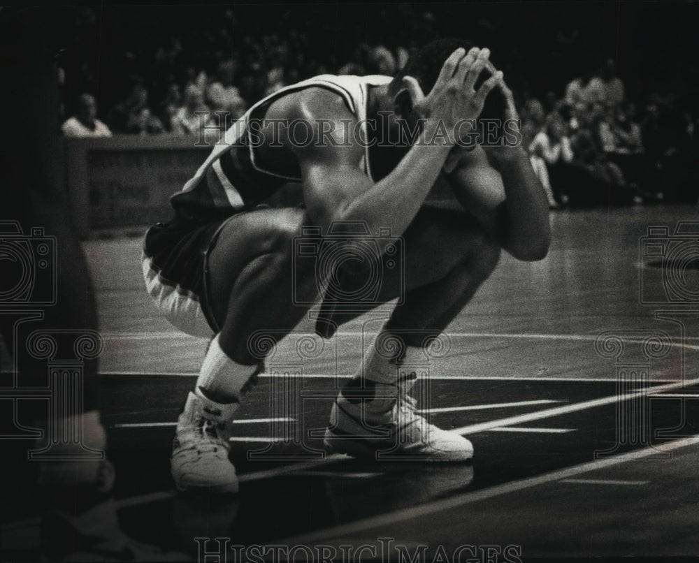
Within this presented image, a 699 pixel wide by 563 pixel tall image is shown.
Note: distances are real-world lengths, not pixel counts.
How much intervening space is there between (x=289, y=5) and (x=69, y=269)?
7.28 ft

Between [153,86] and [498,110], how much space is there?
593 centimetres

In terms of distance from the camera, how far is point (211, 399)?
297 cm

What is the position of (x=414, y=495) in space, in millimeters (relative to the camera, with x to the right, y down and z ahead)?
(145, 481, 2850)

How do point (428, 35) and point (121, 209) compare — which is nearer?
point (428, 35)

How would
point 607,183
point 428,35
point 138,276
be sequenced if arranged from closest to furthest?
point 428,35 < point 138,276 < point 607,183

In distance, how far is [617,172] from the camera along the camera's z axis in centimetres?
1225

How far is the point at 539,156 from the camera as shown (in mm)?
11328

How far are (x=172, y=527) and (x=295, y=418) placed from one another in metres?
1.13

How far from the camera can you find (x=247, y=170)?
3.12 metres

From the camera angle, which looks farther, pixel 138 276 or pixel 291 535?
pixel 138 276

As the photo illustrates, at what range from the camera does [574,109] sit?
32.4 ft

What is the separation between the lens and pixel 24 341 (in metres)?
2.41

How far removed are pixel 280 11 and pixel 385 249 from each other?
100 inches

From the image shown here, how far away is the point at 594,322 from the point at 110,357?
7.21ft

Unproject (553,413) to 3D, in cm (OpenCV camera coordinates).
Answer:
(60, 39, 375)

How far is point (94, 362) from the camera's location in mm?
2426

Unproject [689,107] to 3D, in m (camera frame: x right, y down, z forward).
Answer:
(2.61, -1.33, 9.76)

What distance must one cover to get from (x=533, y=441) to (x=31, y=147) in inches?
64.5

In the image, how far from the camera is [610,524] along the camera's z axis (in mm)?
2578

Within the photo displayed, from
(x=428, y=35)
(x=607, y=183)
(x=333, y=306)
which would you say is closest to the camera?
(x=333, y=306)

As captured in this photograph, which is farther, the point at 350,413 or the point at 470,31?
the point at 470,31

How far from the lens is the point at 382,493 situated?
287 centimetres
